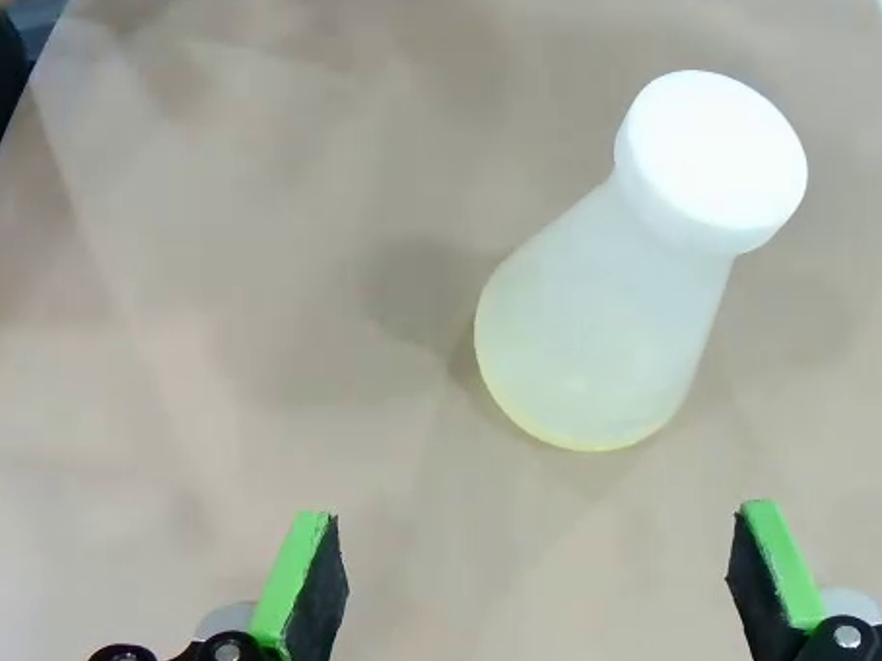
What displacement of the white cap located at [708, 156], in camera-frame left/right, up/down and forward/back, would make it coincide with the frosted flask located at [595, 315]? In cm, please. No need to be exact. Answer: left: 2cm, down: 4cm, forward: 5cm
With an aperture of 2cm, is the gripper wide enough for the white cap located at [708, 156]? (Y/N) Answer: N
